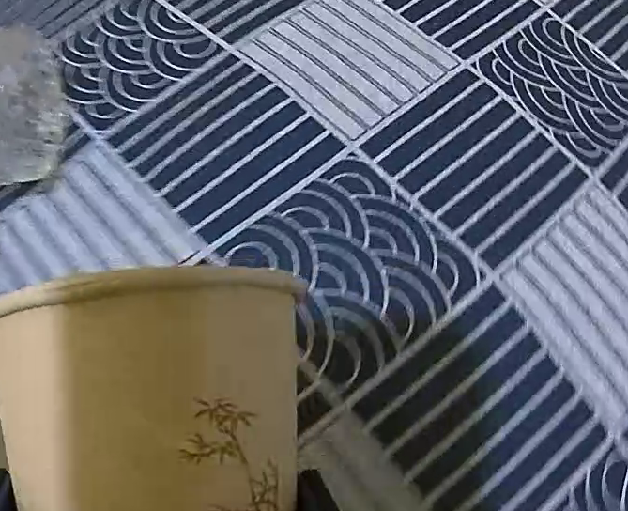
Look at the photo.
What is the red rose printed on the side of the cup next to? The cup has no red rose on it; the print is a brown bamboo-like plant.
Is it the desk located at (485,209) or the spot at (42,466) that's farther from the camera? The desk located at (485,209)
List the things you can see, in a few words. Paper cup, patterned cloth, clear object, gripper tips
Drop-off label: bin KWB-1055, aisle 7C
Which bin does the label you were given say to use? The label says to use bin KWB-1055.
distance from camera to the spot at (546,169)? About 23.3 centimetres
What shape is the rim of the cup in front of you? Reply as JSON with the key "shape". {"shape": "round"}
For this image, determine the depth of the spot at (251,12). About 26.7 centimetres
